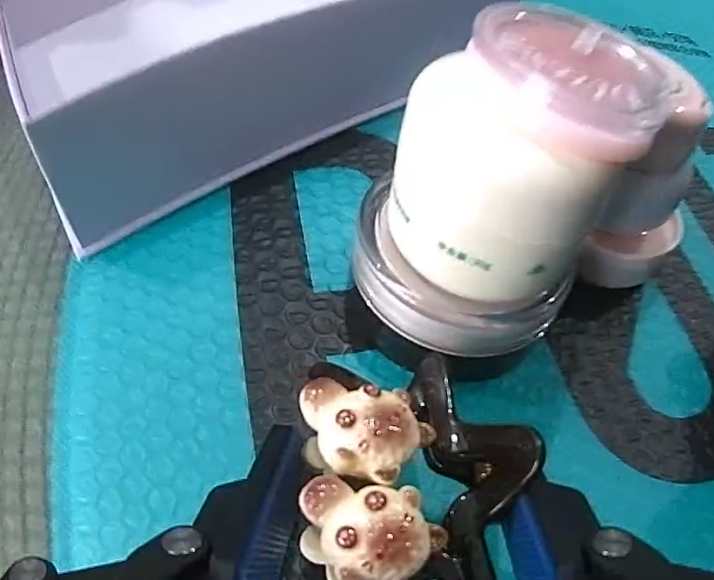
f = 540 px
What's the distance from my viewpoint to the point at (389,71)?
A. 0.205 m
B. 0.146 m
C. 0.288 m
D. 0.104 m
A

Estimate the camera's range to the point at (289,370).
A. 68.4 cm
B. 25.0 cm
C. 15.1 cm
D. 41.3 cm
C

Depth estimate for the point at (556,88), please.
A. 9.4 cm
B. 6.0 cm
A

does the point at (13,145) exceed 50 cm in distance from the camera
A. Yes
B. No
B

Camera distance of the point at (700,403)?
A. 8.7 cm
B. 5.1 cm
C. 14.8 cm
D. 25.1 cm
C

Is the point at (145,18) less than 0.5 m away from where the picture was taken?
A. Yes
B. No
A

